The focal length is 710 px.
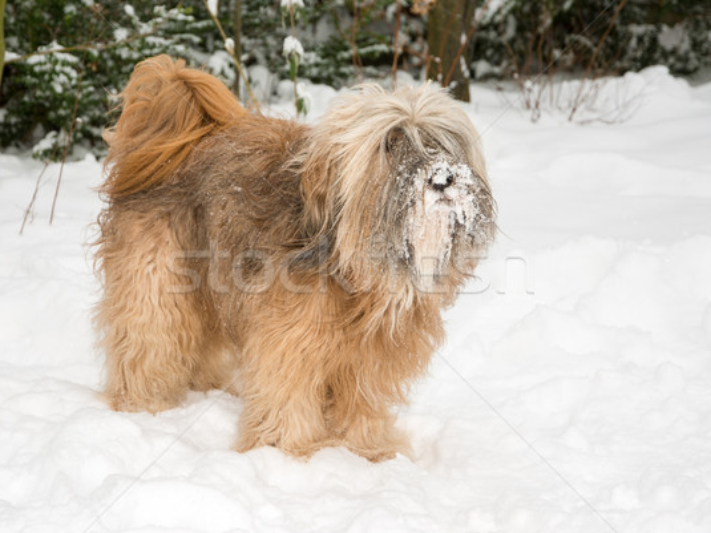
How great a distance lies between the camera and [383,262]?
2.67m

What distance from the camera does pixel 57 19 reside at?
7.24 meters

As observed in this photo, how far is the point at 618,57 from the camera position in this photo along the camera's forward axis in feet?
33.5

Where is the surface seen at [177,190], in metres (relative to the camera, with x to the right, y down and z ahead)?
(-0.83, -0.35, 3.32)

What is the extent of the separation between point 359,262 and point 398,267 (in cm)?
15

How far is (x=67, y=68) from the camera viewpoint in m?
6.79

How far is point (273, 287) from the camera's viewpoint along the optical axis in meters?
2.98

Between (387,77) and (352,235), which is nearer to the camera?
(352,235)

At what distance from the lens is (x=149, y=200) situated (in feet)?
11.0

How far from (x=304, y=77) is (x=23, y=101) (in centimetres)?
334

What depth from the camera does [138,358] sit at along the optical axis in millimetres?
3487

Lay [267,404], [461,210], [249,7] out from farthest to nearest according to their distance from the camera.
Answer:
[249,7], [267,404], [461,210]

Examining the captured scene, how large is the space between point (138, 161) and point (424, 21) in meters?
7.21

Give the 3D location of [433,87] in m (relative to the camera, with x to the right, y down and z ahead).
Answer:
(0.33, -0.75, 2.95)

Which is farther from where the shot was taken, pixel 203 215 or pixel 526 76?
pixel 526 76

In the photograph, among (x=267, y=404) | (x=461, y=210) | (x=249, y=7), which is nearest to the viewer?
(x=461, y=210)

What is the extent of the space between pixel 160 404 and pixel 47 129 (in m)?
5.79

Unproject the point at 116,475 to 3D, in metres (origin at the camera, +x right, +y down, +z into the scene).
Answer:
(-0.93, 0.81, 2.75)

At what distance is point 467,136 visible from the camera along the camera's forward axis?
2.87 metres

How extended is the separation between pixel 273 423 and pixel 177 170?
4.15 ft

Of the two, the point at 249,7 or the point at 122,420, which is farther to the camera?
the point at 249,7

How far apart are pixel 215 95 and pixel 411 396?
5.92 ft

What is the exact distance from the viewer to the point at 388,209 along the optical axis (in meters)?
2.61
